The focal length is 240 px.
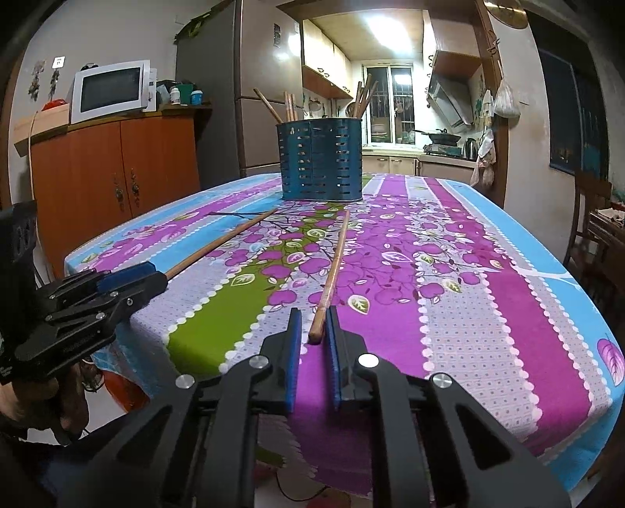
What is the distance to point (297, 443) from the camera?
0.087 meters

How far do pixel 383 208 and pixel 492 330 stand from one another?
26.4 cm

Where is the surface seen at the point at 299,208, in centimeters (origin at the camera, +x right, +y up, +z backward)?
(-2.2, 7.6, -36.0)

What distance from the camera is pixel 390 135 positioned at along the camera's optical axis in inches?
126.07

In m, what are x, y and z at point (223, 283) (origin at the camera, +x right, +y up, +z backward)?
(-0.070, -0.019, -0.177)

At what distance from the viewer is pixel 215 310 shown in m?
0.146

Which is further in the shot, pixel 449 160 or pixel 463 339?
pixel 449 160

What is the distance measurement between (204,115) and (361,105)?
1.065 m

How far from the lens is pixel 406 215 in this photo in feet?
1.022

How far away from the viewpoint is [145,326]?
0.128 meters

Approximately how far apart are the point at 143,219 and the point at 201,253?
1.130 ft

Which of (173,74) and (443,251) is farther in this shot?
(173,74)

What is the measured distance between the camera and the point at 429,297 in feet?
0.479

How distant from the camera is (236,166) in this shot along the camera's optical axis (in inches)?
40.96

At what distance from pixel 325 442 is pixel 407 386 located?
50 mm

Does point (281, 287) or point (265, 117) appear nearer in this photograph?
point (281, 287)

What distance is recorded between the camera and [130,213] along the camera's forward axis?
75.4 centimetres

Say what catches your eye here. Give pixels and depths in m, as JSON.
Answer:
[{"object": "blue slotted holder", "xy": [320, 160], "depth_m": 0.363}]
